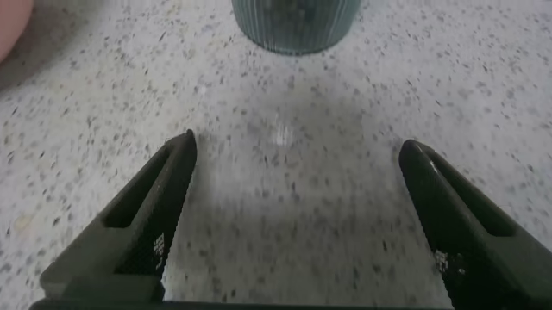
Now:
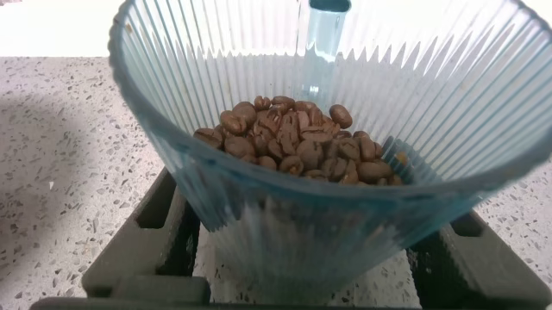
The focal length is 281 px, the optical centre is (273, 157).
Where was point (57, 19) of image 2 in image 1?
out of view
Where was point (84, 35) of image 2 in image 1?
out of view
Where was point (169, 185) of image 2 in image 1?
out of view
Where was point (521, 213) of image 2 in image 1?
[499, 6]
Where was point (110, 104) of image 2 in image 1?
out of view
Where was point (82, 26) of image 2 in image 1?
out of view
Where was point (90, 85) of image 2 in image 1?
out of view
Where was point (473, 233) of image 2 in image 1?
on the gripper
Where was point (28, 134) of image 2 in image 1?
out of view
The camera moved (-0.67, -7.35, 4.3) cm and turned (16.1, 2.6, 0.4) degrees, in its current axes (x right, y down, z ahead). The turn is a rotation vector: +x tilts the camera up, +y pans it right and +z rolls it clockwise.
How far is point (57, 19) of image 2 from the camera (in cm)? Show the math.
Same point in image 1: out of view, so can't triangulate
Depth ~ 20.1 cm
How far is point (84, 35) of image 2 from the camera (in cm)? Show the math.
Same point in image 1: out of view, so can't triangulate
Depth ~ 21.0 cm
